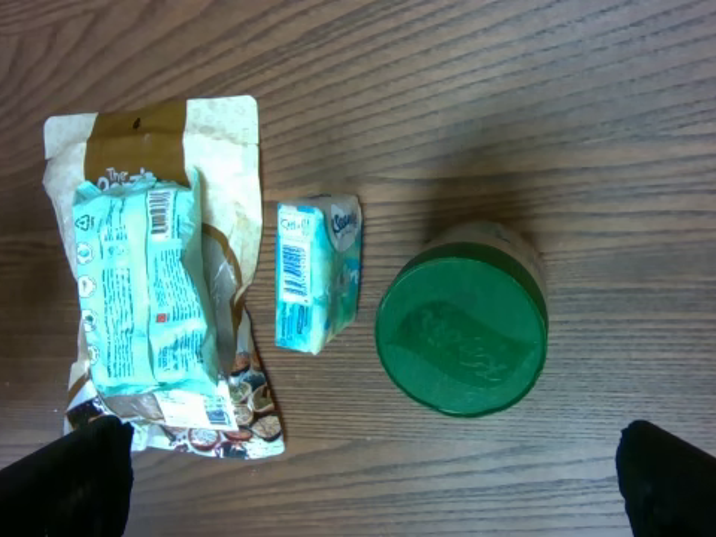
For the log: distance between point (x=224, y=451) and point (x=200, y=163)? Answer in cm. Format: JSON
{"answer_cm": 18.4}
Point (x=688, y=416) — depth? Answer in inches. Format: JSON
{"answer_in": 9.3}
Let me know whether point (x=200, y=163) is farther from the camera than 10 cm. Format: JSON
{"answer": true}
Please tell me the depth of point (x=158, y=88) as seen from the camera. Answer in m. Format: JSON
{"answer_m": 0.293}
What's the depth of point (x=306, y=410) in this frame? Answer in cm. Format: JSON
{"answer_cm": 31.6}
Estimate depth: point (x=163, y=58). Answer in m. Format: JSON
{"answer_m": 0.287}
